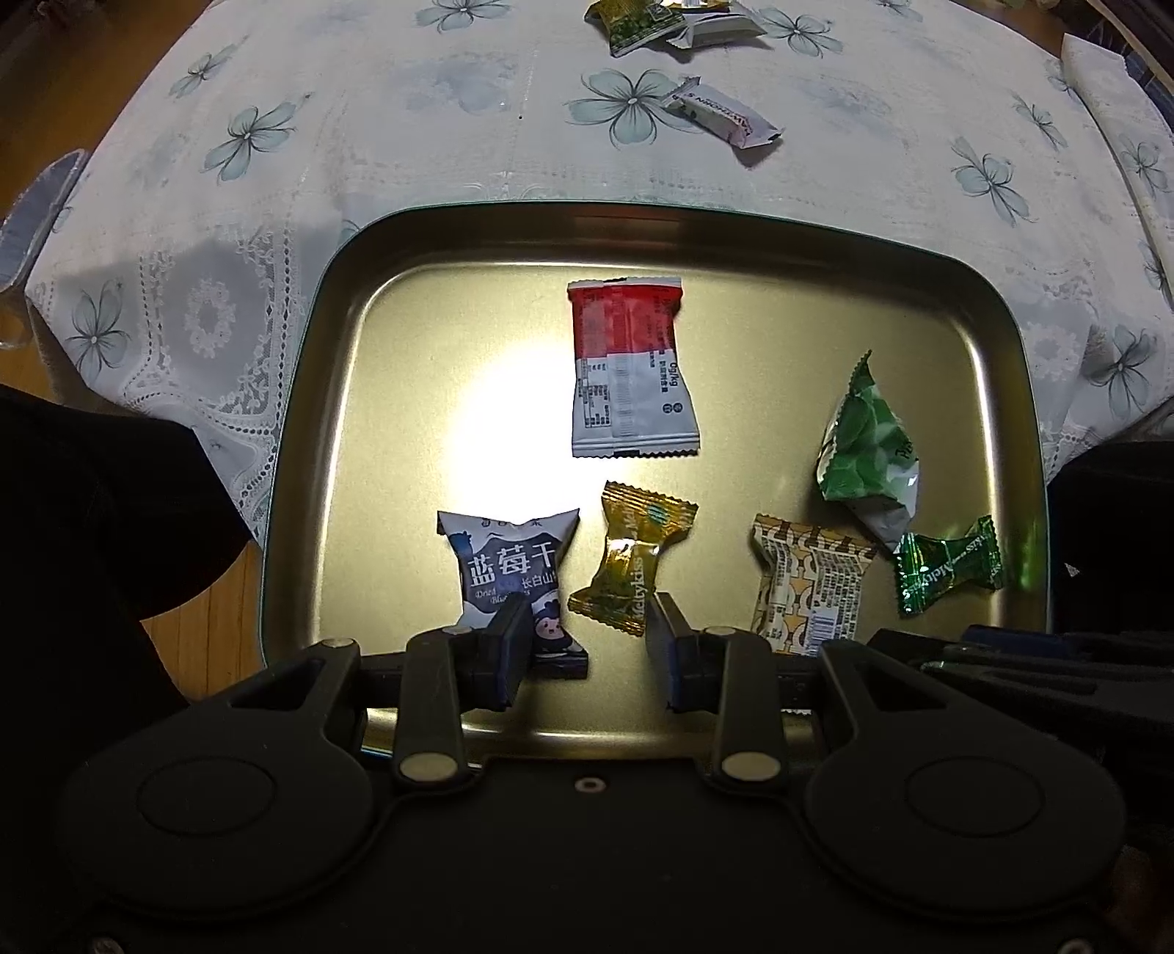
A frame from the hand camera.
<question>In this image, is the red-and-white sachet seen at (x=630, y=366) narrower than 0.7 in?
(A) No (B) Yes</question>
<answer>(A) No</answer>
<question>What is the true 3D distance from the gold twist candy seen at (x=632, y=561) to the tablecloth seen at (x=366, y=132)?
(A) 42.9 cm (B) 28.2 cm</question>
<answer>(B) 28.2 cm</answer>
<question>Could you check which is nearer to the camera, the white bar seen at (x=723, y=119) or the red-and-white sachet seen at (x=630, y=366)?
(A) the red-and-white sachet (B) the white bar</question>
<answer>(A) the red-and-white sachet</answer>
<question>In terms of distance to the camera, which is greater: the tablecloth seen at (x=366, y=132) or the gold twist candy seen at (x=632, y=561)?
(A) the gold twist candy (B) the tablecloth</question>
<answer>(B) the tablecloth</answer>
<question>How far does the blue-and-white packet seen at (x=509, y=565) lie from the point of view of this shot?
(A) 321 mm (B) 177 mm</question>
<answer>(B) 177 mm</answer>
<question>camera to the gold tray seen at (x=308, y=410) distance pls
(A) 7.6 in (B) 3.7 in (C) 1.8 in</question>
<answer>(A) 7.6 in</answer>
